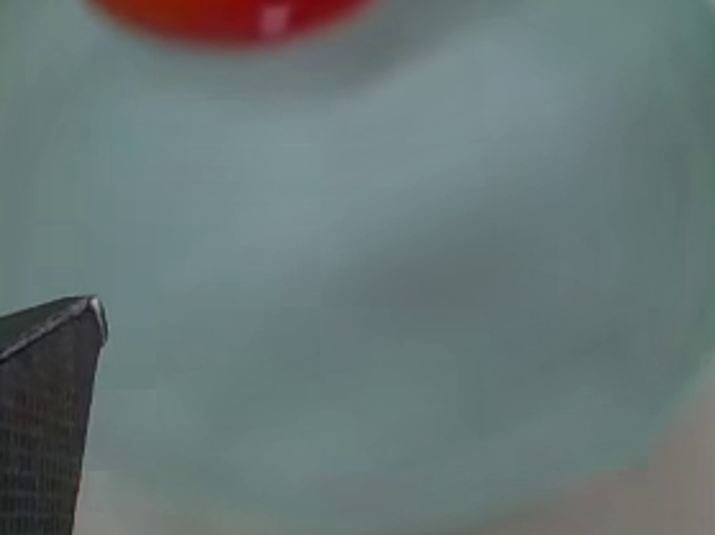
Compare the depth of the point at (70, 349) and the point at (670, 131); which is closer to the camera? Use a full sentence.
Of the point at (70, 349) and the point at (670, 131), the camera is closer to the point at (70, 349).

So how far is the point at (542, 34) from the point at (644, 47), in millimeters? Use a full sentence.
The distance separating the point at (542, 34) and the point at (644, 47) is roughly 24 mm.

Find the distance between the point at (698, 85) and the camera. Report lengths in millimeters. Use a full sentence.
In this image, the depth of the point at (698, 85) is roughly 236 mm.

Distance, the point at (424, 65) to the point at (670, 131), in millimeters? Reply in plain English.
Straight-line distance, the point at (424, 65) to the point at (670, 131): 58 mm.

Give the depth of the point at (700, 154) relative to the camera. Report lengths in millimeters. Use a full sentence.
Seen from the camera, the point at (700, 154) lies at a depth of 228 mm.

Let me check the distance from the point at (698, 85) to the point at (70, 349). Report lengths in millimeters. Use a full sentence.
As the crow flies, the point at (698, 85) to the point at (70, 349) is 185 mm.

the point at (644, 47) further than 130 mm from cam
Yes

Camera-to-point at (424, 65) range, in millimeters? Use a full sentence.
The distance from the camera to the point at (424, 65) is 241 mm.

